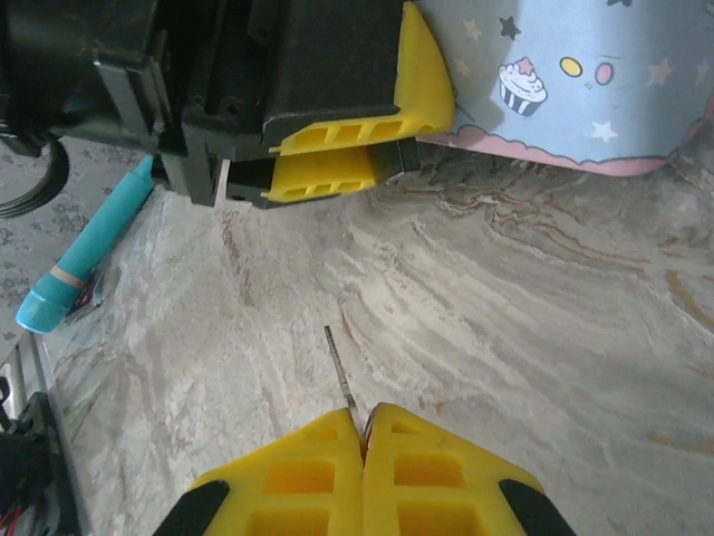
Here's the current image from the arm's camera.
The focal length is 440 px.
**Question:** Where in the image do you see a desk, and how far from the camera (in cm)? Not visible? Then just say 'not visible'.
**Answer:** (502, 314), 16.2 centimetres

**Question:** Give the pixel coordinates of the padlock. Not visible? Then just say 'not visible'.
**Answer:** not visible

**Question:** Using depth, how far is the surface at (576, 417) from the teal pen at (90, 251)? Not visible? Then just say 'not visible'.
**Answer:** 50.6 centimetres

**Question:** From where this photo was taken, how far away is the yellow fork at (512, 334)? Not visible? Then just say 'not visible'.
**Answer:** not visible

